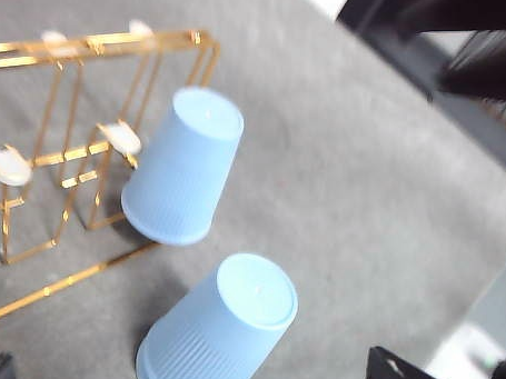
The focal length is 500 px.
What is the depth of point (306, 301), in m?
0.503
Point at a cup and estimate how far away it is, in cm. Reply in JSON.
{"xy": [205, 348], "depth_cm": 31.6}
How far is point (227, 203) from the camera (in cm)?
54.6
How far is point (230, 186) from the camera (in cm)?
56.5
